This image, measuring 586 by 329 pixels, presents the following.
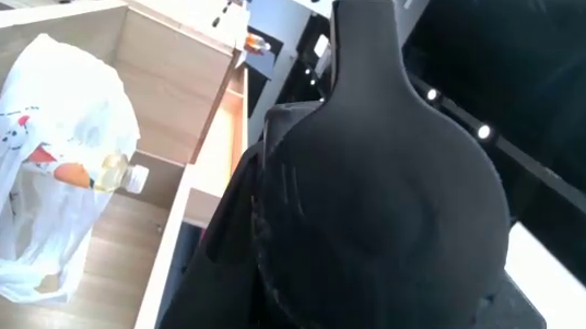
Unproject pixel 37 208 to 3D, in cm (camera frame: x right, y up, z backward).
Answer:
(-41.9, -7.2, -58.0)

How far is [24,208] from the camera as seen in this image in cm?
56.5

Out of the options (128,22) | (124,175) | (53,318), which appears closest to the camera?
(124,175)

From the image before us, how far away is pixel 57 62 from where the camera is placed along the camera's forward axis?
0.42 m

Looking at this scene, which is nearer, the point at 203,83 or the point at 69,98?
the point at 69,98

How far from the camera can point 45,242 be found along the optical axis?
1.945 feet

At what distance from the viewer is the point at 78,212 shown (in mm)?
593

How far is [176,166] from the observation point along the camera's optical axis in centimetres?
95.3

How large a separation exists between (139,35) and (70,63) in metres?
0.43

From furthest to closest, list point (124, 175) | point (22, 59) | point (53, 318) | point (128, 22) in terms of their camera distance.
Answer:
point (128, 22)
point (53, 318)
point (124, 175)
point (22, 59)

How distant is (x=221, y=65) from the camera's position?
0.88m

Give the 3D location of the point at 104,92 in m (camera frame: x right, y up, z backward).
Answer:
(-0.237, 0.091, -0.448)

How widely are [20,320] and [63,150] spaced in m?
0.35

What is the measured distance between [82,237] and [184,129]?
398 mm

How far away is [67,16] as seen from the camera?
50.3 cm

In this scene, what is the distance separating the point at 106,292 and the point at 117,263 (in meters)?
0.08

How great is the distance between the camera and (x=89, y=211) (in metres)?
0.60

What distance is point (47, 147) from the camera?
0.46 m

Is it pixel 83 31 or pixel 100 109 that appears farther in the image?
pixel 83 31

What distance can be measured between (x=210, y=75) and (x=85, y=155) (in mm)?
469

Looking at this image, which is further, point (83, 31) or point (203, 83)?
point (203, 83)

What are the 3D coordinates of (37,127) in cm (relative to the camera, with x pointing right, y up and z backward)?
(-28.1, 4.1, -39.1)

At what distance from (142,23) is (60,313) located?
620 millimetres
